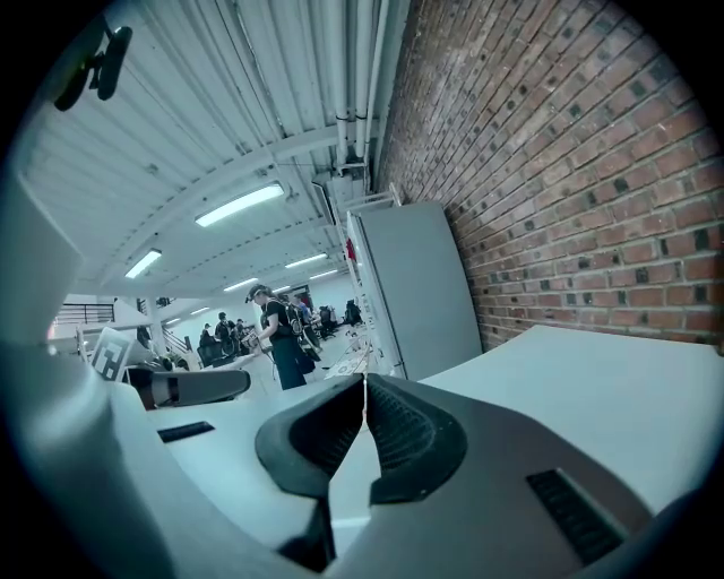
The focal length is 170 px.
What distance separates the surface at (272, 228) from the surface at (440, 244)? Answer in inches. Round it.
Answer:
~136in
What distance separates the surface at (270, 165) from the surface at (506, 308)? Answer in inches. Round it.
Answer:
~104in
What distance separates the surface at (520, 311) from the surface at (313, 257)? Answer in inches. Round it.
Answer:
~152in
Under 20in from the camera, the surface at (506, 308)? Yes or no?
Answer:
No.
How big is the depth gap between the surface at (272, 228) and the surface at (270, 165)? Answer in inches. Round it.
Answer:
Estimated 60in.
Work out how far the surface at (313, 257) is from the camera's viewpoint. Answer in inches. Round it.
Answer:
Its depth is about 151in.
